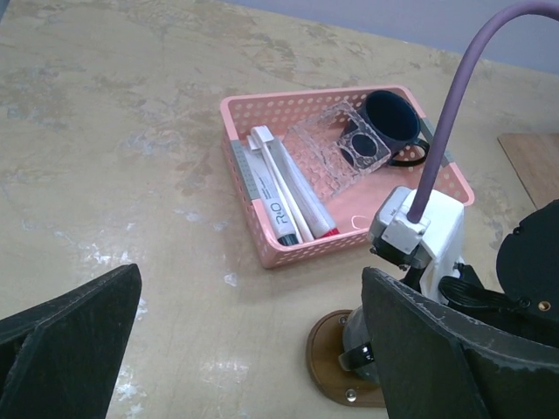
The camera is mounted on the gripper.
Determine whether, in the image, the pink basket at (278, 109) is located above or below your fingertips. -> above
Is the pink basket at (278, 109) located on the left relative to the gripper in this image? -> no
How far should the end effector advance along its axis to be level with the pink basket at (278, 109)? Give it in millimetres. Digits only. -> 356
